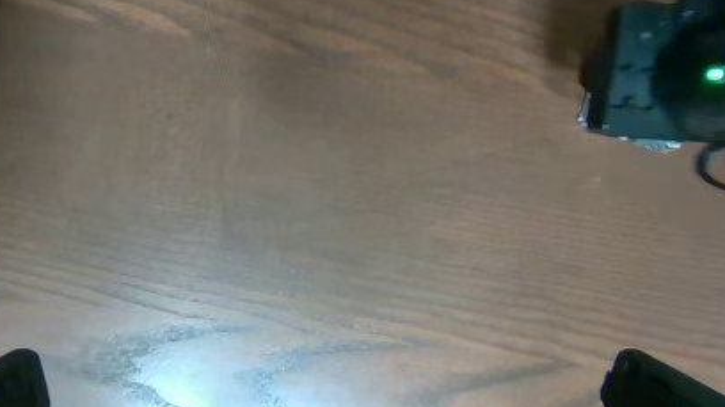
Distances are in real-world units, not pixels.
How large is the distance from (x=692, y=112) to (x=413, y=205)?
172 millimetres

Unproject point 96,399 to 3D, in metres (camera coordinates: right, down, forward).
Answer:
(-0.167, 0.122, 0.353)

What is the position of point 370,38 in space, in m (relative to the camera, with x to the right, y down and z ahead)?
(0.005, -0.112, 0.388)

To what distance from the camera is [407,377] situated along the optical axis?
38.6 centimetres

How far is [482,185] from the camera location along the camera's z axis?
0.398 metres

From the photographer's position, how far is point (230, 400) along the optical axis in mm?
367

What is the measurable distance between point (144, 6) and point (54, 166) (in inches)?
4.68

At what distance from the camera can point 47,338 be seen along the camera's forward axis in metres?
0.349

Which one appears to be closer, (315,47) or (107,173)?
(107,173)

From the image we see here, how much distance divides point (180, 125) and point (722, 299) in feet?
1.290

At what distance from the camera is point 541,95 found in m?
0.407

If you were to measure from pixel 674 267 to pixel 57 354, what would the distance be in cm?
41.6

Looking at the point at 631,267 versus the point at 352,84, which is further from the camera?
the point at 631,267

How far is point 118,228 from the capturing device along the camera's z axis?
0.358m

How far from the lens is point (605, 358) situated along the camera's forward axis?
40.9 cm

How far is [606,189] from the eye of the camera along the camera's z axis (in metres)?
0.413

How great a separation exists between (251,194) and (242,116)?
2.03 inches

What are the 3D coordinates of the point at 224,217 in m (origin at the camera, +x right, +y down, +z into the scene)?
(-0.090, 0.009, 0.369)

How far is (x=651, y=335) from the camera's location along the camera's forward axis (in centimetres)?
41.5

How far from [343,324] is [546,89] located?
21.3 centimetres
